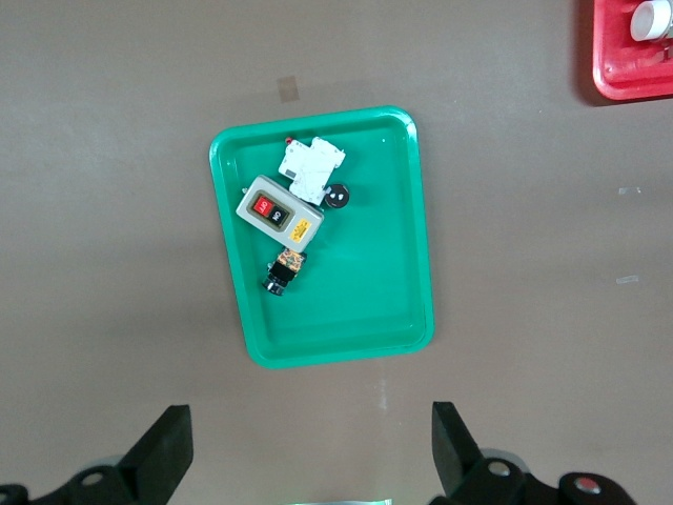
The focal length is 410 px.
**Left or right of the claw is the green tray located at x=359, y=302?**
right

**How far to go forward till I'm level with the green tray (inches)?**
16.5 inches

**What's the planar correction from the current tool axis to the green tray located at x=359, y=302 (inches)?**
1.5 inches right / 1.6 inches down

